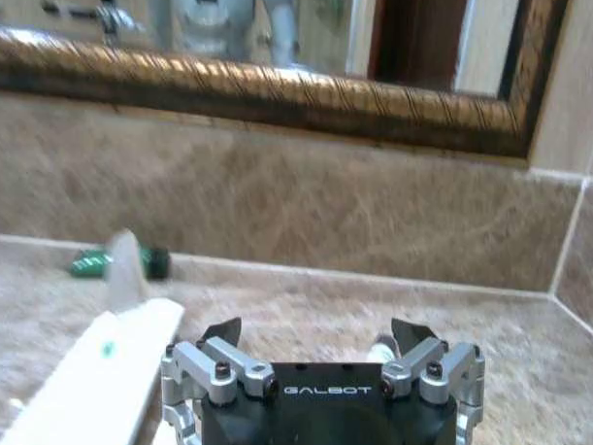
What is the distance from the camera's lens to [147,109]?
0.34m

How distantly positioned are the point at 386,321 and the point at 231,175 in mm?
210

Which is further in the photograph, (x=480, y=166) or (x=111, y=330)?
(x=480, y=166)

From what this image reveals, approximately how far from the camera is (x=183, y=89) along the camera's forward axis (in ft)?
1.09

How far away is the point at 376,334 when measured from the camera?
316 mm

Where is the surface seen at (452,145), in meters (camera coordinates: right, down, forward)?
(0.180, -0.067, 0.360)

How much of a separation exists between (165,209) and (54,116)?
0.14 meters

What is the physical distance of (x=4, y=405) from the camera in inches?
8.52

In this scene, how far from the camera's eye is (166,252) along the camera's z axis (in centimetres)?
34.6

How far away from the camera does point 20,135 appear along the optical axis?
35.5cm

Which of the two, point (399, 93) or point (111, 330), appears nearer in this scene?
point (111, 330)

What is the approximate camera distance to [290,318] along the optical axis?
32.3 centimetres

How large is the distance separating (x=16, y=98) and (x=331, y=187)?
1.150 ft

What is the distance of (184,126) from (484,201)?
1.171 feet

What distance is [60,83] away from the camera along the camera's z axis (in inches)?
13.17

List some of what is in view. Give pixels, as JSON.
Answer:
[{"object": "wrapper", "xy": [85, 389]}, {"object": "small white tube", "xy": [379, 351]}]

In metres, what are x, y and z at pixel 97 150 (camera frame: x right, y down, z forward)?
(-0.225, -0.061, 0.357)

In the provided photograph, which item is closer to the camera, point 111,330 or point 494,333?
point 111,330
